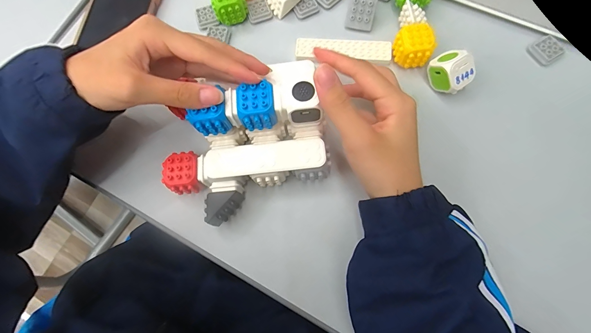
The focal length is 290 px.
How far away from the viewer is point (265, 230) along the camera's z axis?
0.941ft

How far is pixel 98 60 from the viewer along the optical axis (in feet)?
0.71

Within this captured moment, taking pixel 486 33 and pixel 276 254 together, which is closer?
pixel 276 254

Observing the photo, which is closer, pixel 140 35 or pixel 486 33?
pixel 140 35

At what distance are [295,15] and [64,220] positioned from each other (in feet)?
3.30

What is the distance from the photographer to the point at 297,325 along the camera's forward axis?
34.4 cm

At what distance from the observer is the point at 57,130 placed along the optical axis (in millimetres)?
224

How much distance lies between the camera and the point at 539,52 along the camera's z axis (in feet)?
1.00

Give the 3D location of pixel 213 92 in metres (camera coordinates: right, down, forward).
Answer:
(-0.064, -0.058, 0.231)

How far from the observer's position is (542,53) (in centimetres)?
30.4

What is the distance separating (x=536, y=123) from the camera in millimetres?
308

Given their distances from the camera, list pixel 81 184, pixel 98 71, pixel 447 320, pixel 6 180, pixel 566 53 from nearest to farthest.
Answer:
pixel 447 320
pixel 98 71
pixel 6 180
pixel 566 53
pixel 81 184

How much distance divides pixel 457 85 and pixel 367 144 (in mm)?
146

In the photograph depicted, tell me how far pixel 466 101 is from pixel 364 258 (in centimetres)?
20.6

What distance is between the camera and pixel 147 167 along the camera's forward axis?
31.0 cm

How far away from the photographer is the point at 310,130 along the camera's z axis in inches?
10.87

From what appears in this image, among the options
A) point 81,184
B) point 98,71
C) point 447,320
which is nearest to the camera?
point 447,320

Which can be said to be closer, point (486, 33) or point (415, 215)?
point (415, 215)

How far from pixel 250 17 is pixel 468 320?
35.8 centimetres

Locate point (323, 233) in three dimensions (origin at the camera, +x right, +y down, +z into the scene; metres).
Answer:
(0.027, 0.064, 0.284)

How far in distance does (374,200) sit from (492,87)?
20.4 centimetres

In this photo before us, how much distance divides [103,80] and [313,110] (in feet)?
0.51

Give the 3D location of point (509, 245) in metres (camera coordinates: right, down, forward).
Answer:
(0.201, 0.073, 0.276)
